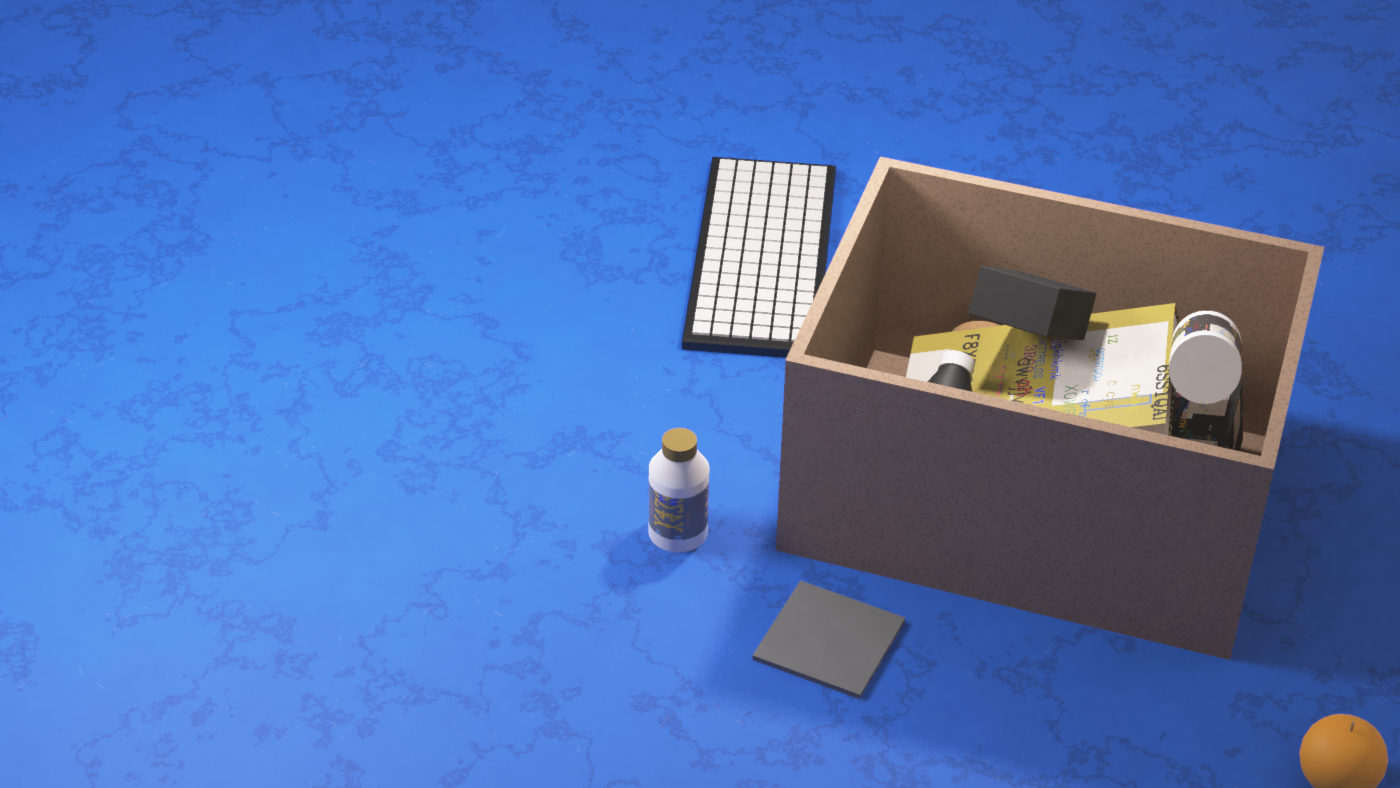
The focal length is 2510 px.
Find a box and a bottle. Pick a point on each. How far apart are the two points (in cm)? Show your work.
Box: pixel (1032, 303), depth ≈ 213.3 cm
Bottle: pixel (1205, 357), depth ≈ 206.5 cm
Difference in the image plane ≈ 14.1 cm
Depth difference = 213.3 - 206.5 = 6.8 cm
Distance = √(difference in the image plane² + depth difference²) = √(14.1² + 6.8²) = 15.7 cm
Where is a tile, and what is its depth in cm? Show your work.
Position in the image: (829, 639)
Opposite edges: (775, 619), (883, 658)
Span in the image = √((883 - 775)² + (658 - 619)²) = 115 px
Physical span ≈ 9.9 cm
Distance = focal length × physical span / span in the image = 2510 × 9.9 / 115 = 216.1 cm
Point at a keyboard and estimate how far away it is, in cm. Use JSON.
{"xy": [758, 255], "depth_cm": 248.9}
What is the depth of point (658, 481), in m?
2.15
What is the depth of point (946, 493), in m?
2.10
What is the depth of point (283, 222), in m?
2.54
